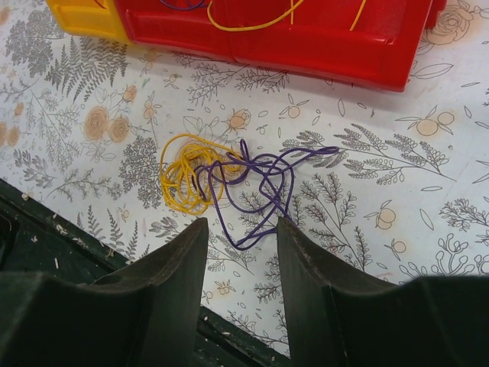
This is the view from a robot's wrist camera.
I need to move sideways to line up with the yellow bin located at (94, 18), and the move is 5.8 in left.
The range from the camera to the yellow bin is 11.5 in.
